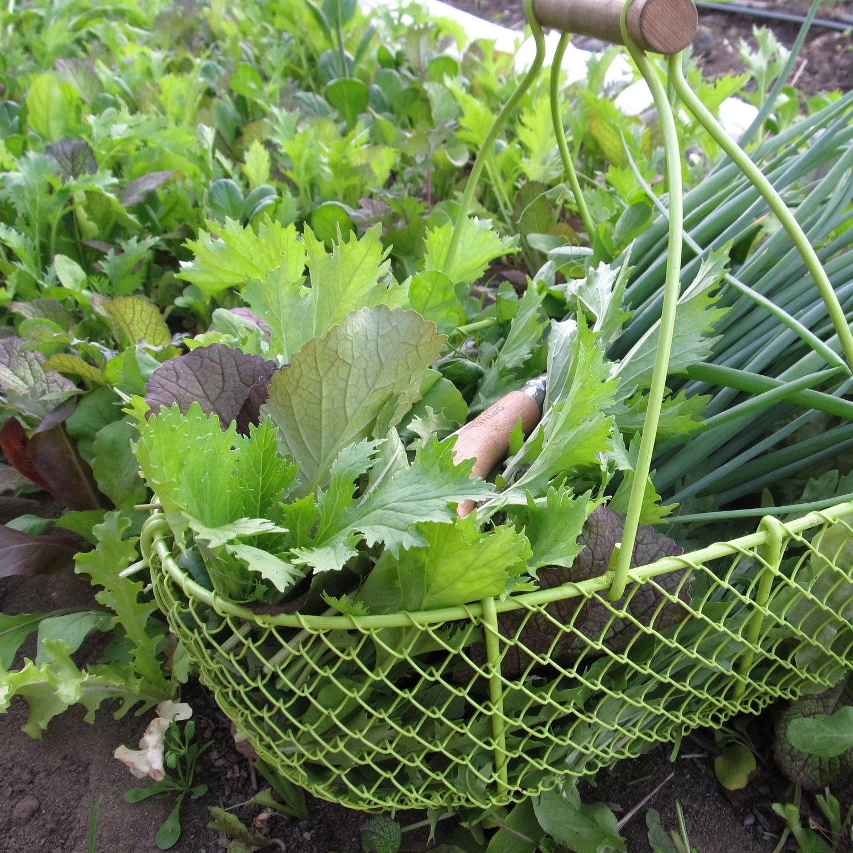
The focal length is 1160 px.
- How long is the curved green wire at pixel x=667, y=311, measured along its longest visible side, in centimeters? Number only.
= 26.8
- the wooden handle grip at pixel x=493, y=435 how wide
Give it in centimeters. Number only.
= 2.3
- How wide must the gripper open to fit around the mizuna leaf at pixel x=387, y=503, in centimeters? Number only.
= 5.2
